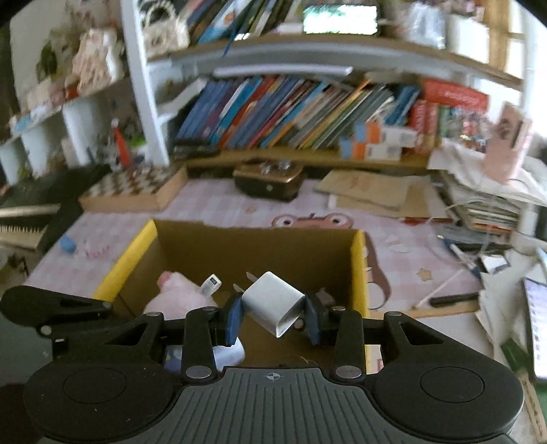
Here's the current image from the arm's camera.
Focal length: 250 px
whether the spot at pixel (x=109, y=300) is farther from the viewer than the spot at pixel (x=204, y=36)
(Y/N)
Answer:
N.
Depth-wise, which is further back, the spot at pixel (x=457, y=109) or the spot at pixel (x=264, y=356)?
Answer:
The spot at pixel (x=457, y=109).
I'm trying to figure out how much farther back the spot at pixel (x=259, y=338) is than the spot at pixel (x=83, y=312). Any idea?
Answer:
0.155 metres.
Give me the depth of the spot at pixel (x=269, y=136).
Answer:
0.614 metres.
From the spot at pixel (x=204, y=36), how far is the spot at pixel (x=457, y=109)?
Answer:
0.640 metres.
